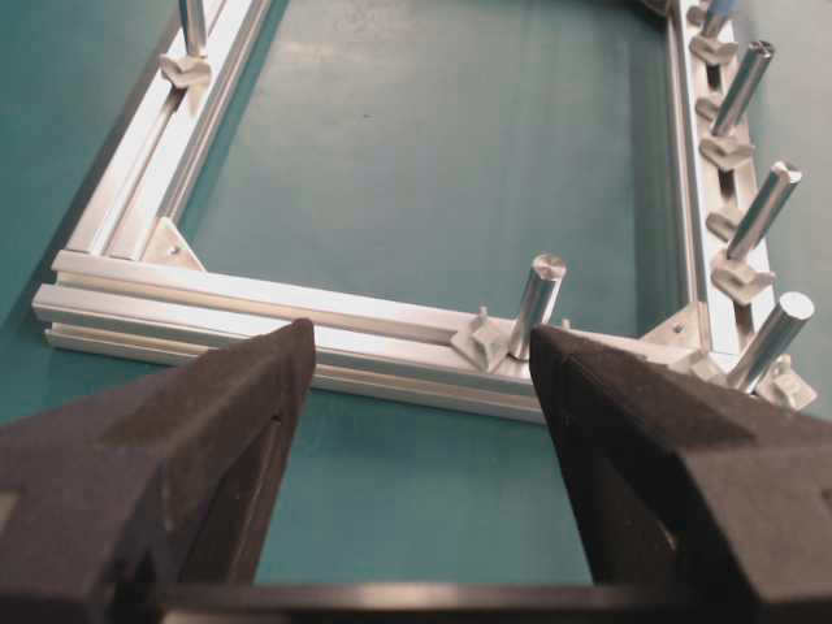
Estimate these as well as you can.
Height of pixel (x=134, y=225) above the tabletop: 29 mm
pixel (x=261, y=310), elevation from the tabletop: 29 mm
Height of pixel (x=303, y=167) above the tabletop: 0 mm
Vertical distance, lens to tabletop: 311 mm
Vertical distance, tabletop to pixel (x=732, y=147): 41 mm
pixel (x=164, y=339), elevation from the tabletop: 19 mm
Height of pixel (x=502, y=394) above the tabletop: 18 mm
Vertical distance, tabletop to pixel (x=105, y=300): 32 mm
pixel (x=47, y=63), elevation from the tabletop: 0 mm
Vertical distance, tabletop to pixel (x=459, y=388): 16 mm
